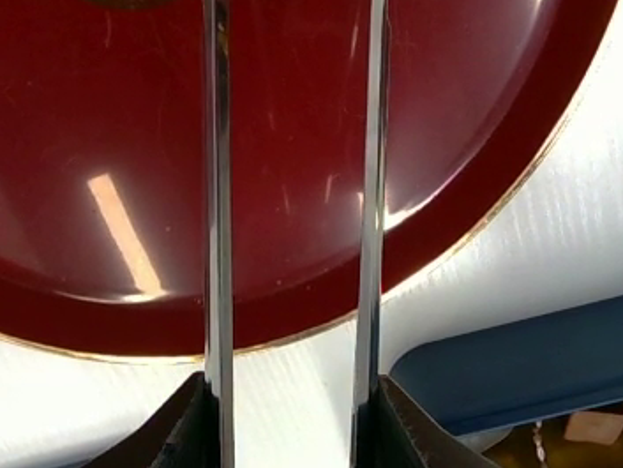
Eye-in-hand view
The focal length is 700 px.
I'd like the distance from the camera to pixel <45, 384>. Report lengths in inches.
Roughly 10.9 inches
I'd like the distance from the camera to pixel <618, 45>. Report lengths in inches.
Roughly 9.1 inches
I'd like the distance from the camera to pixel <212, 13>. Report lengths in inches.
Roughly 8.9 inches
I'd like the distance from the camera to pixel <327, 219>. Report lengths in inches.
Roughly 9.7 inches
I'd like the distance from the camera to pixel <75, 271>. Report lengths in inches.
Roughly 10.1 inches
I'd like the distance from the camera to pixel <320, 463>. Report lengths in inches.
Roughly 11.3 inches
